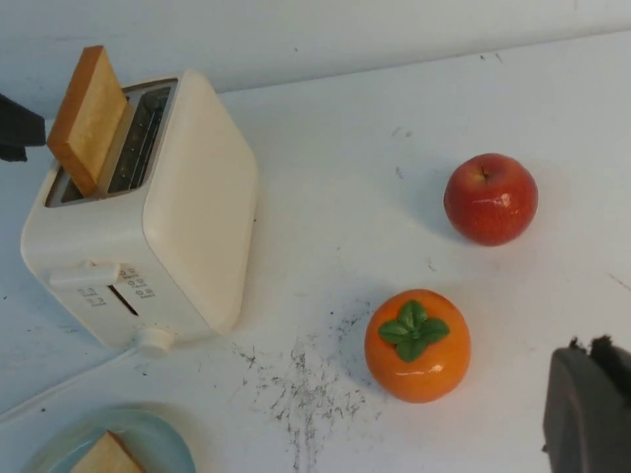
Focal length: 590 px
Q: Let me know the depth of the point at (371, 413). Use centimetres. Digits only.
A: 47.7
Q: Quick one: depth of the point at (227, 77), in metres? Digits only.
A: 0.854
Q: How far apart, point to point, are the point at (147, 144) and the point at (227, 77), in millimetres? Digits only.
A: 356
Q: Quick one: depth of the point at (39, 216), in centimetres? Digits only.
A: 49.3
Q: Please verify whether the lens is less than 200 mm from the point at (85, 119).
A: no
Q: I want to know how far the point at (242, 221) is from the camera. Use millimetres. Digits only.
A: 604
